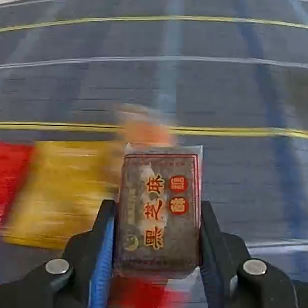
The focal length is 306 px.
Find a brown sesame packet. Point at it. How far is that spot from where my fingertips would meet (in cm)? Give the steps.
Where the fingertips would meet: pixel (157, 212), depth ≈ 12.9 cm
Brown sesame packet: pixel (159, 211), depth ≈ 10.5 cm
Forward = object depth − fingertip depth = 10.5 − 12.9 = -2.4 cm
Right of the fingertips ≈ 0.1 cm
Down from the fingertips ≈ -0.7 cm
Distance = √(forward² + right² + down²) = √((-2.4)² + 0.1² + (-0.7)²) = 2.5 cm
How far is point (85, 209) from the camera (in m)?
0.203
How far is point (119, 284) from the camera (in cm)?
14.6
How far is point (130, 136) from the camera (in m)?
0.223
